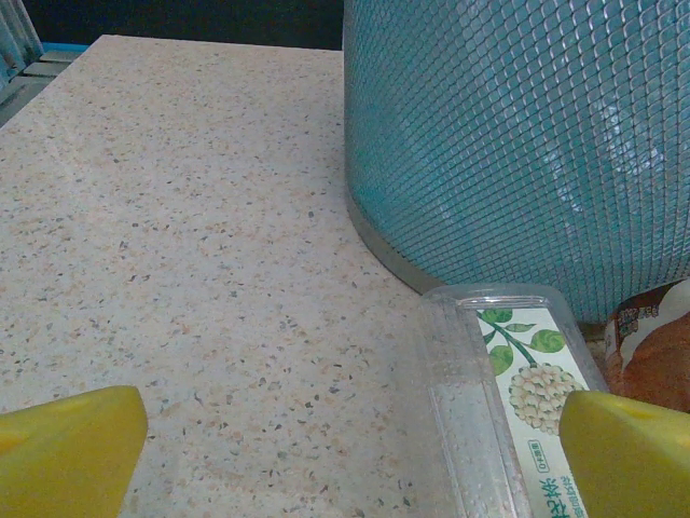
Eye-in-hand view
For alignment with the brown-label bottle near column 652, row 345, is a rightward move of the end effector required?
yes
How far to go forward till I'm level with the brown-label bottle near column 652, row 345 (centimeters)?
In the pointing direction, the distance still to close between the jaws and the brown-label bottle near column 652, row 345 is 5.0 centimeters.
